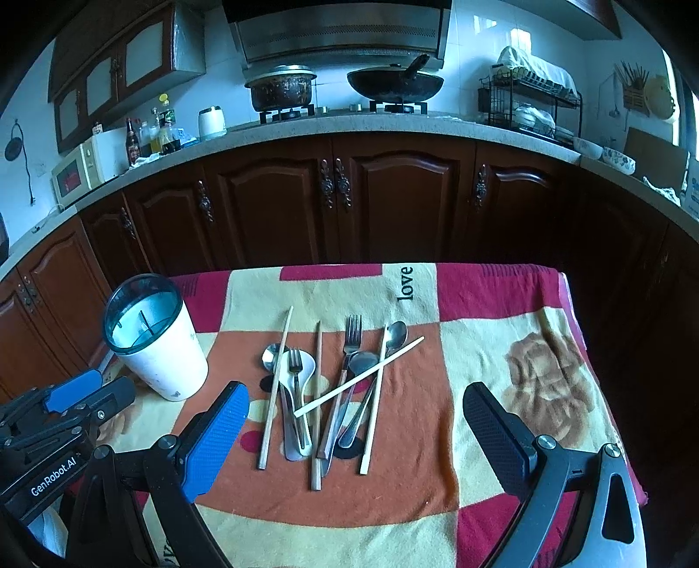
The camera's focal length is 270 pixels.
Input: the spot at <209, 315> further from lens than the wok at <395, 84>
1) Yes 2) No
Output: 2)
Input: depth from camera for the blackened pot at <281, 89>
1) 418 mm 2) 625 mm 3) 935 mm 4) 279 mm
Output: 2)
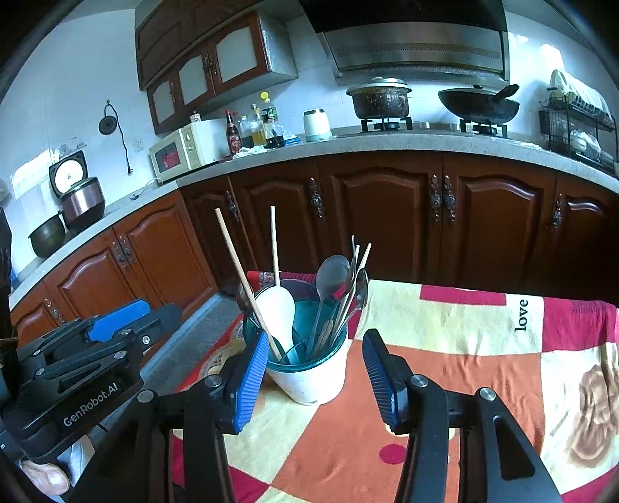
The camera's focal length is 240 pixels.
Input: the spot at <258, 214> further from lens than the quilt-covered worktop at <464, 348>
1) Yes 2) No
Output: 1)
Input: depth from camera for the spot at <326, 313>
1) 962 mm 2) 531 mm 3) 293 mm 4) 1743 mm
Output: 3)
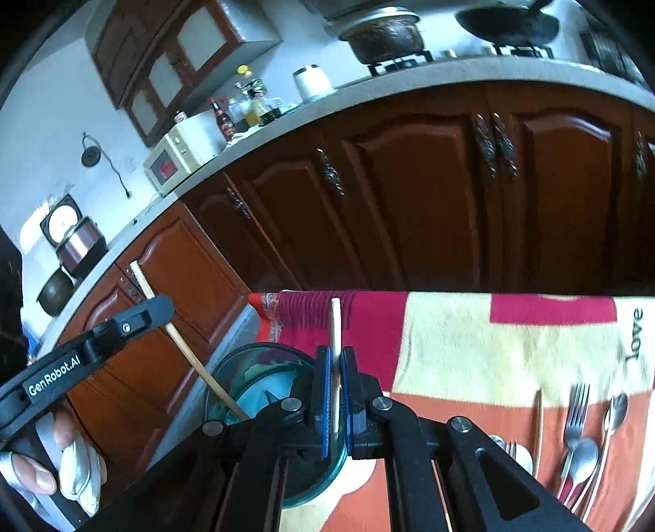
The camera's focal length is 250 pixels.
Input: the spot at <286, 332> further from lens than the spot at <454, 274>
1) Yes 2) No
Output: 2)
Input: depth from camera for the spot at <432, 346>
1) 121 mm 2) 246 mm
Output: 2)
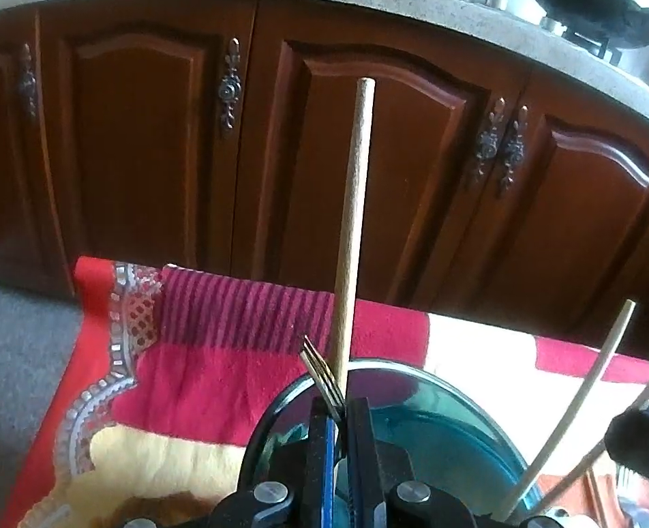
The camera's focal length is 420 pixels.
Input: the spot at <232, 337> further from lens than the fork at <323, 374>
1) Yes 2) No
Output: 1)
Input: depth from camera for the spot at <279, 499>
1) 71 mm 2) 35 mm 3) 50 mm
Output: 1)
